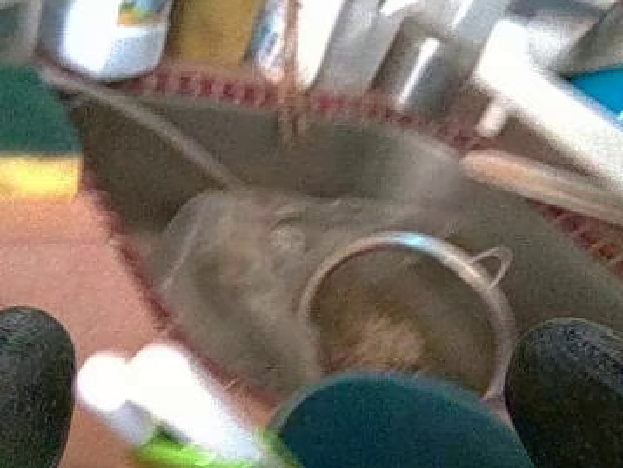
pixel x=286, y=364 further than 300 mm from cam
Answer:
yes
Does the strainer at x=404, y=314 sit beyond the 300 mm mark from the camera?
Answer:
yes
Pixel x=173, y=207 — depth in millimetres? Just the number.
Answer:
556
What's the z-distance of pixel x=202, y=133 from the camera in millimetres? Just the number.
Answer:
557
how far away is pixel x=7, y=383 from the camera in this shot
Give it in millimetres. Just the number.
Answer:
74
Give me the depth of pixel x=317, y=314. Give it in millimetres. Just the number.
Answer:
570
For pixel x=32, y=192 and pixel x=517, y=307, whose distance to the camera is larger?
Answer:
pixel x=517, y=307
